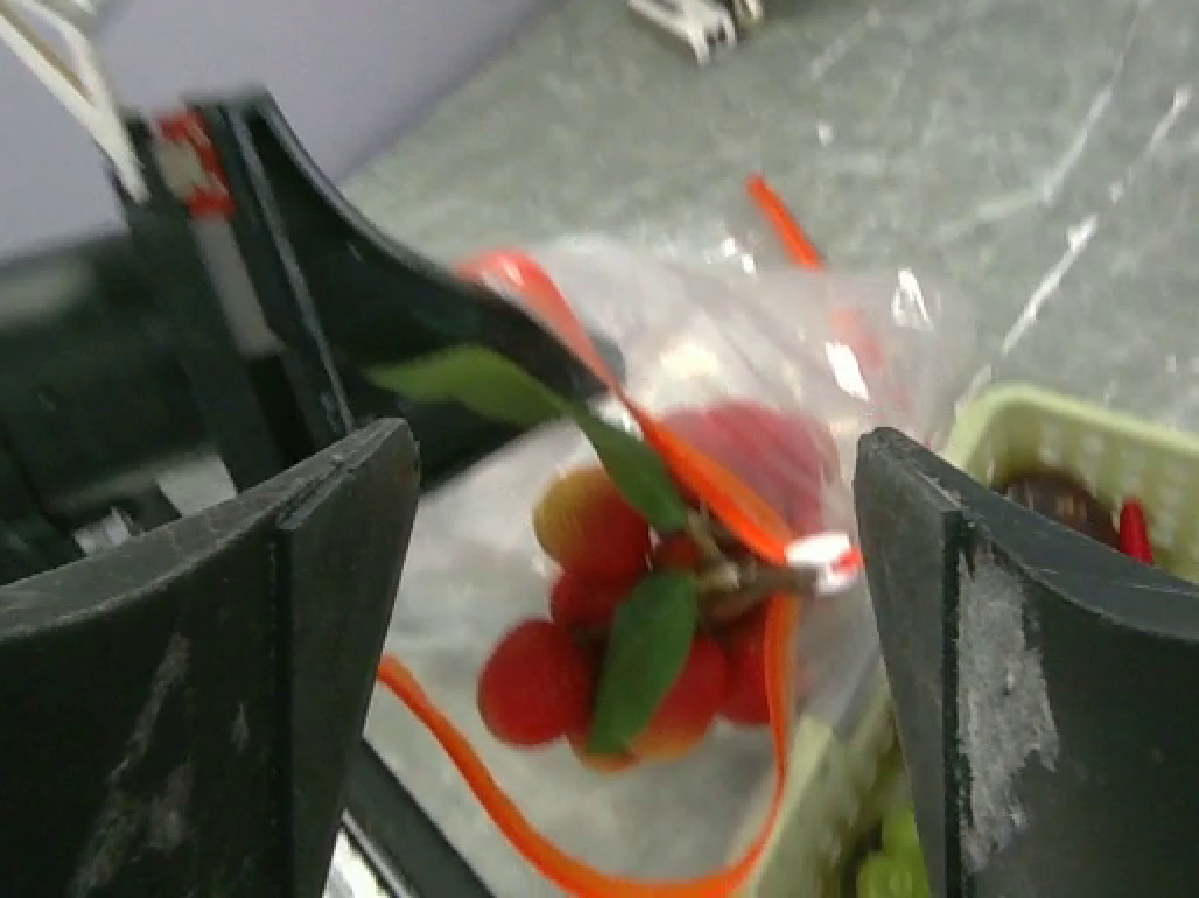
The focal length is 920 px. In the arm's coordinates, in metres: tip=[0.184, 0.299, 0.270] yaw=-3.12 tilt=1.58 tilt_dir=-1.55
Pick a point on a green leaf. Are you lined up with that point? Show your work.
Green leaf: pixel (656, 619)
Where the gripper would land if lowered straight down: (843, 755)
Gap right in the image ~ -0.037 m
Gap up in the image ~ 0.017 m
Image right, in the arm's axes = (cos(yaw), sin(yaw)) = (cos(-3.12), sin(-3.12)) = (-1.000, -0.022)
Image up, in the arm's axes = (-sin(yaw), cos(yaw)) = (0.022, -1.000)
Move = gap right * image right + gap up * image up = -0.037 * (-1.000, -0.022) + 0.017 * (0.022, -1.000) = (0.037, -0.016) m
Goal = tip + move = (0.184, 0.299) + (0.037, -0.016) = (0.221, 0.283) m
Distance to move = sqrt(0.037**2 + (-0.016)**2) = 0.040 m
Lined up (within 0.02 m)? 0.040 >= 0.02, so no
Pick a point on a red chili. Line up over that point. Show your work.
Red chili: pixel (1132, 518)
Where the gripper would land if lowered straight down: (843, 755)
Gap right in the image ~ 0.113 m
Gap up in the image ~ 0.082 m
Image right, in the arm's axes = (cos(yaw), sin(yaw)) = (cos(-3.12), sin(-3.12)) = (-1.000, -0.022)
Image up, in the arm's axes = (-sin(yaw), cos(yaw)) = (0.022, -1.000)
Move = gap right * image right + gap up * image up = 0.113 * (-1.000, -0.022) + 0.082 * (0.022, -1.000) = (-0.111, -0.084) m
Goal = tip + move = (0.184, 0.299) + (-0.111, -0.084) = (0.073, 0.215) m
Distance to move = sqrt((-0.111)**2 + (-0.084)**2) = 0.139 m
Already lined up (within 0.02 m)? 0.139 >= 0.02, so no
